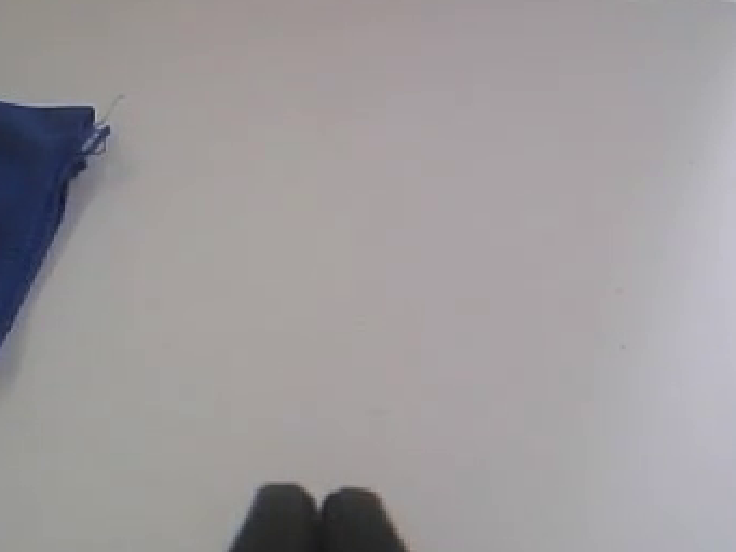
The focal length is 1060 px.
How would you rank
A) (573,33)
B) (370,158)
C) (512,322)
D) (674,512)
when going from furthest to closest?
(573,33), (370,158), (512,322), (674,512)

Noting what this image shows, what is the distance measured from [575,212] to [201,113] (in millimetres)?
182

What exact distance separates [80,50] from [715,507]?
384mm

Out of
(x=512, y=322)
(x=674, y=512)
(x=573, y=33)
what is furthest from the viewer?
(x=573, y=33)

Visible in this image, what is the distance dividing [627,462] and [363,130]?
0.225 metres

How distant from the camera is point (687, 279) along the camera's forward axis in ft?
1.433

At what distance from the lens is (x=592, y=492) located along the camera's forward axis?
0.337 metres

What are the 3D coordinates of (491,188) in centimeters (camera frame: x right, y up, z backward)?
(5.5, 3.9, -47.9)

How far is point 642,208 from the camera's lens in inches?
18.81

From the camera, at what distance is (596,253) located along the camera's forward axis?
0.446m

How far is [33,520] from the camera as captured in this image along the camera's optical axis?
30.4 centimetres

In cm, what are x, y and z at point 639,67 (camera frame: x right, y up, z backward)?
(14.9, 11.5, -59.8)

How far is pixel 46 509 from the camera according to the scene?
30.7 cm

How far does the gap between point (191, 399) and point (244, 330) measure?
41mm

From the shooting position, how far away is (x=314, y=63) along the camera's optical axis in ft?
1.849

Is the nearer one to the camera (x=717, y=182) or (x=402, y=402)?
(x=402, y=402)

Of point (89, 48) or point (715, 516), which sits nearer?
point (715, 516)

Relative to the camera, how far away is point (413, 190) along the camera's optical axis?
1.544 ft

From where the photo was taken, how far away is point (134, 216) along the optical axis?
43.4 cm

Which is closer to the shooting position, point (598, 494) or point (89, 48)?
point (598, 494)

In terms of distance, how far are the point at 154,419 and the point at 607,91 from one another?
0.332m

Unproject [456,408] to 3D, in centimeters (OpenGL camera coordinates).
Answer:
(3.0, -4.5, -36.1)

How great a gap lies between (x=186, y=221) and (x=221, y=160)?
5.2cm
